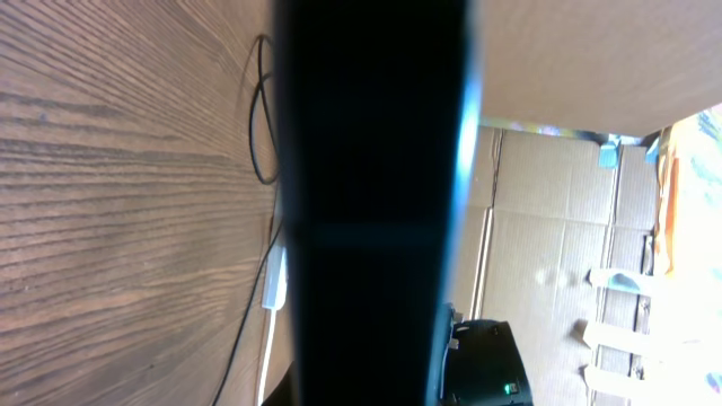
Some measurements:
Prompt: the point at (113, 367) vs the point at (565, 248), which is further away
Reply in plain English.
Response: The point at (565, 248), it's more distant.

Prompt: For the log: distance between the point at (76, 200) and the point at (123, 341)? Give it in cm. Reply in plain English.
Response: Looks like 11.7 centimetres.

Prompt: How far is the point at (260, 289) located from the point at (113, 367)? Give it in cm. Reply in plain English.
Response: Roughly 29.5 centimetres in a straight line.

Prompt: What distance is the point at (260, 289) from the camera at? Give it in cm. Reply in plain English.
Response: It's roughly 55.2 centimetres from the lens.

